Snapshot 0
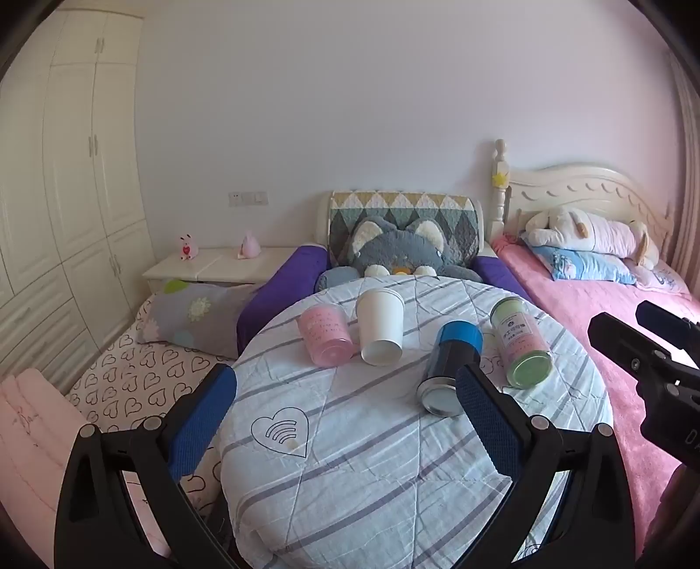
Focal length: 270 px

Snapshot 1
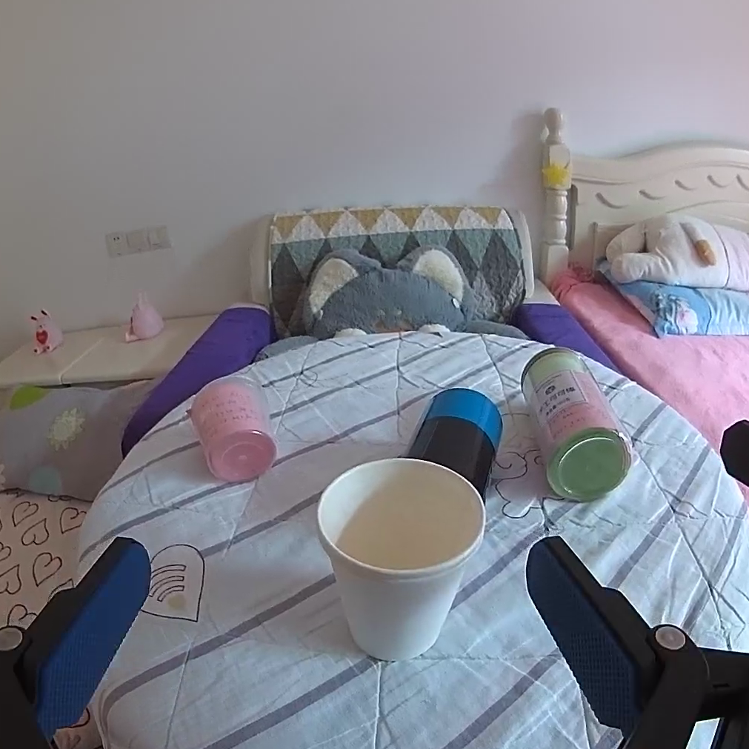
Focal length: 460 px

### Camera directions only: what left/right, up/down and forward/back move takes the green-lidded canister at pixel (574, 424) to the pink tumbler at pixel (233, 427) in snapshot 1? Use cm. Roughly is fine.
left 24; down 0; forward 5

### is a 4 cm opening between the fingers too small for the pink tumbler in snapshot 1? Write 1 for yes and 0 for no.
1

